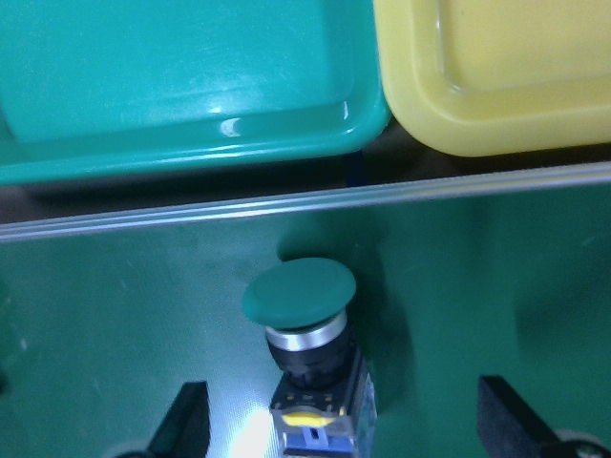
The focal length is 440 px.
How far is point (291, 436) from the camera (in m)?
0.149
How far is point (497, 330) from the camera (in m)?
0.154
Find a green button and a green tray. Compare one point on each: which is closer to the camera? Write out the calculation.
Green button: pixel (304, 291), depth ~ 15.2 cm
Green tray: pixel (115, 86), depth ~ 23.5 cm
Depths: 15.2 < 23.5
Closer to the camera: green button
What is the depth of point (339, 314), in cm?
14.8
